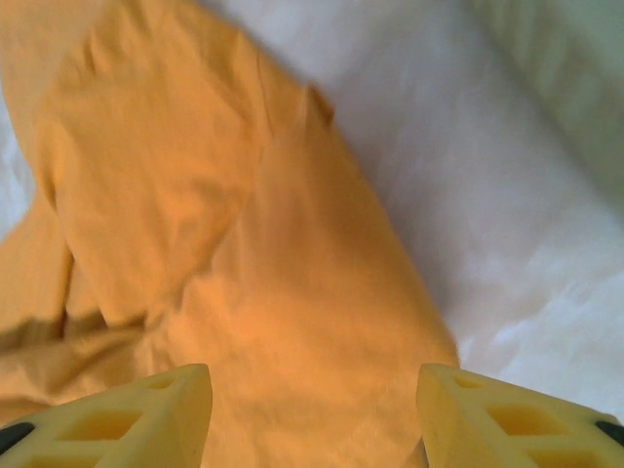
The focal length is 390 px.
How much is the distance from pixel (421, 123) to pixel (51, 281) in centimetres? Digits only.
27.0
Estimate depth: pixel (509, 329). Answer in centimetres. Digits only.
16.1
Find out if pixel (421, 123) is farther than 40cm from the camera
No
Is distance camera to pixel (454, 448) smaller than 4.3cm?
No
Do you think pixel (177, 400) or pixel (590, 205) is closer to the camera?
pixel (177, 400)
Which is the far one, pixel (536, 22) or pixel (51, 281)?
pixel (51, 281)
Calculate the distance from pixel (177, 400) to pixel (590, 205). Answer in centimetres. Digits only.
16.3
